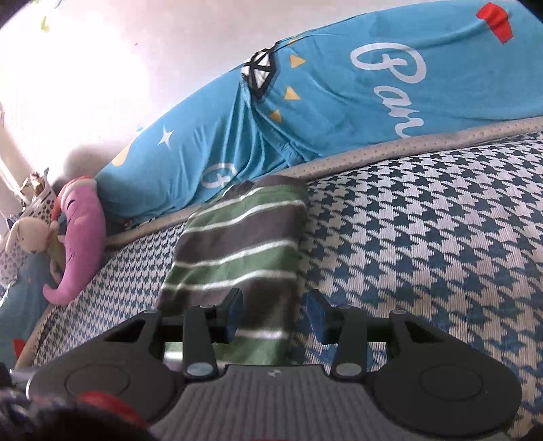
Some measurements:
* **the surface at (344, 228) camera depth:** 22.0 cm
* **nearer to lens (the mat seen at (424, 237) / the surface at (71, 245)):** the mat seen at (424, 237)
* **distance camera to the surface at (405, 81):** 22.0 cm
